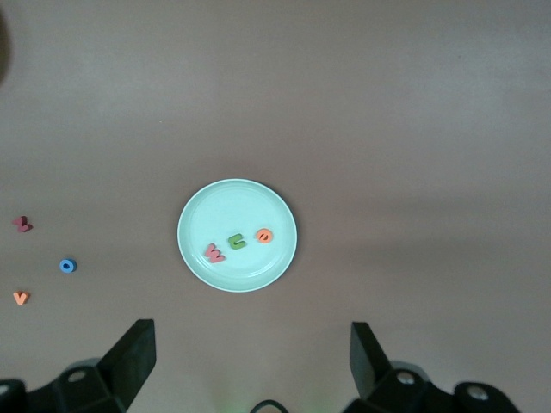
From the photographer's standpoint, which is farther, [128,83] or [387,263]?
[387,263]

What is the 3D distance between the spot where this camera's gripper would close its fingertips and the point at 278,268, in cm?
41.6

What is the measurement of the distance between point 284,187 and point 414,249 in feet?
0.834

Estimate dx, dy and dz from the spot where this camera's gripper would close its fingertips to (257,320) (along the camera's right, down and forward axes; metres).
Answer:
(-0.026, 0.150, 0.456)

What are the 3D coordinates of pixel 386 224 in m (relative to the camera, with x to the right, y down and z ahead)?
(0.186, 0.028, 0.572)

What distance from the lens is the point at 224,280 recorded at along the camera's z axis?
0.587 meters

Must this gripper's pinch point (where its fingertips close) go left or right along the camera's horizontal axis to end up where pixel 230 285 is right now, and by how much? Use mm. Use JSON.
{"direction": "left", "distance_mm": 72}

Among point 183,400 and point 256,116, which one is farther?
point 183,400

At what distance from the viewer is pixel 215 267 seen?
23.16 inches

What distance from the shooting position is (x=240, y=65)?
0.514 m

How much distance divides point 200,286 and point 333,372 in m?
0.309

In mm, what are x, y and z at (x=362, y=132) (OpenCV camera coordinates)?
(136, -122, 536)

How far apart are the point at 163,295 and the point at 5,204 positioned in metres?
0.312

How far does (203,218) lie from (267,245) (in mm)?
119

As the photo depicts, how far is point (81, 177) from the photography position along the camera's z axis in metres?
0.559

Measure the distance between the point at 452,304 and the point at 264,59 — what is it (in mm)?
538

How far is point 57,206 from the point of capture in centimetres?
57.2

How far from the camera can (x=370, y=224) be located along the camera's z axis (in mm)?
573

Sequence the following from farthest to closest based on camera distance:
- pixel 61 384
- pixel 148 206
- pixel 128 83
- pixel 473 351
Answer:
pixel 473 351 > pixel 148 206 > pixel 128 83 > pixel 61 384

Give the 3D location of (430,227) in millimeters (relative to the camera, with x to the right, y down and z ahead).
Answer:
(263, 34, 573)

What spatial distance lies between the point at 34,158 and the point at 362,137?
0.544m

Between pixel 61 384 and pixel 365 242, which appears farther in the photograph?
pixel 365 242

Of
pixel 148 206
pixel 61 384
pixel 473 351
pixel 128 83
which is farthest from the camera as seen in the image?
pixel 473 351

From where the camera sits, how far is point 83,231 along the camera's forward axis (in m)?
0.582

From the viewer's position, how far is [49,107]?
0.533 metres

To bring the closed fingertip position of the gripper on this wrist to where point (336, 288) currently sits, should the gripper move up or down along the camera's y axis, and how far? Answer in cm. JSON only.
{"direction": "down", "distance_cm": 8.6}

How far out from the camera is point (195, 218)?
56.6 centimetres
